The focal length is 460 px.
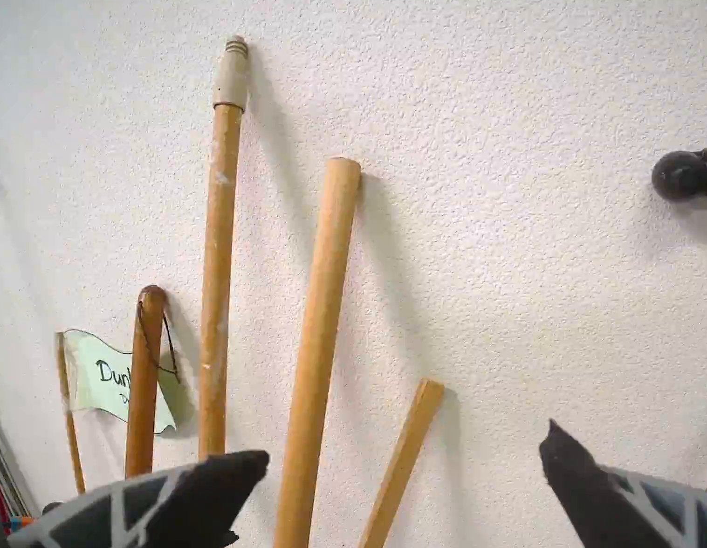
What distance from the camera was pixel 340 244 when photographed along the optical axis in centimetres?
39.7

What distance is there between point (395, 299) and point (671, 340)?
0.255m

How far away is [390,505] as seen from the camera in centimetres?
42.5

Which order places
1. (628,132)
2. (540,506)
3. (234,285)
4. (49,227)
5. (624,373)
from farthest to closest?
(49,227) > (234,285) > (540,506) > (624,373) > (628,132)

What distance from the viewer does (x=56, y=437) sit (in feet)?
2.640

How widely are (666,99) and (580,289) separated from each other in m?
0.164

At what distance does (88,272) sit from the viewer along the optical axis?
62.9 cm

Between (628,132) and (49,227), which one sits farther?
(49,227)

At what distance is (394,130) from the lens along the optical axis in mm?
412

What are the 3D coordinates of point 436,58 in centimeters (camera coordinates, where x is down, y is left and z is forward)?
(-18.1, -6.7, 38.3)

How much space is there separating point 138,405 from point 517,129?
49.9cm

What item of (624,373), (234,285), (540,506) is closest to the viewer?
(624,373)

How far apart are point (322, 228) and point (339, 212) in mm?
20

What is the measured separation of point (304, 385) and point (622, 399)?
291mm

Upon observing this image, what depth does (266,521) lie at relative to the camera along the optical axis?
61.1 centimetres

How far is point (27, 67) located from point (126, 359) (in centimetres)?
42.2

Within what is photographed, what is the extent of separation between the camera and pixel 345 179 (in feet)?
1.328

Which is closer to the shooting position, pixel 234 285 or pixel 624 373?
pixel 624 373

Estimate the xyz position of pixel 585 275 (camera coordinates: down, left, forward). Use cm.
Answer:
(-0.3, -19.7, 37.0)

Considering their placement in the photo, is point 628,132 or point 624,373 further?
point 624,373

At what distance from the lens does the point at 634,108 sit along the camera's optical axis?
0.328 m

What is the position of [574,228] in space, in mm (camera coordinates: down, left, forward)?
(-42, -183, 366)

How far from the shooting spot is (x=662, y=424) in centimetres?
36.5
